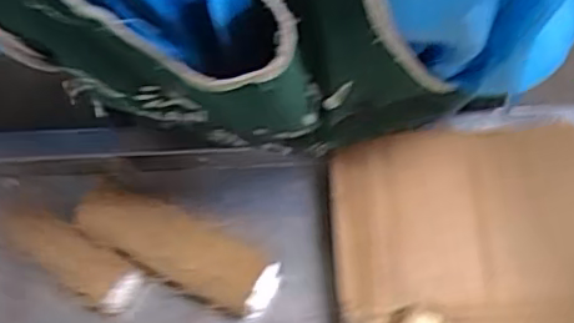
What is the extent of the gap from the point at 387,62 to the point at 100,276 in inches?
11.03

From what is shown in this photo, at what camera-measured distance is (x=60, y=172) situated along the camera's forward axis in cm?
56.2

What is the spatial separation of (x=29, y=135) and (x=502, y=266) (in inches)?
13.74

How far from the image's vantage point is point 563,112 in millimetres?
541

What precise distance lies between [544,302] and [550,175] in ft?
0.293

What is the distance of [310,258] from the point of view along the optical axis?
54.1cm

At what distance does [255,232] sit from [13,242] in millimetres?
171

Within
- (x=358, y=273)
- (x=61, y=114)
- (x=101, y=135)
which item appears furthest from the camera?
(x=61, y=114)

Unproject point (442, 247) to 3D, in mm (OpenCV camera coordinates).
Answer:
(106, 59, 495)

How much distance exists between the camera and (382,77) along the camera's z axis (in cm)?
35.3

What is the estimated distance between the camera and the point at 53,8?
0.873 ft

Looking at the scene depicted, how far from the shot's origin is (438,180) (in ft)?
1.682

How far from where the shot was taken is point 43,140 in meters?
0.540

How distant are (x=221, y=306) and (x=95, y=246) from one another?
0.327ft

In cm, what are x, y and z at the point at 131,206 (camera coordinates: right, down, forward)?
(-10.7, 3.1, 51.2)

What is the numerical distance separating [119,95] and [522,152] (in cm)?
29.5

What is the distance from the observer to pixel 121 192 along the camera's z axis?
0.520 m

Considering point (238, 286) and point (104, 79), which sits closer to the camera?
point (104, 79)

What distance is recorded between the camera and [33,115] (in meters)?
1.433

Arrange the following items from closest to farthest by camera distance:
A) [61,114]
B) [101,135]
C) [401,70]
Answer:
[401,70] → [101,135] → [61,114]

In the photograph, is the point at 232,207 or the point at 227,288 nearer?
the point at 227,288

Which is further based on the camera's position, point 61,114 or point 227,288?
point 61,114

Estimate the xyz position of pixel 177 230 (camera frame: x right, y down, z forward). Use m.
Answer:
(-0.075, 0.047, 0.505)
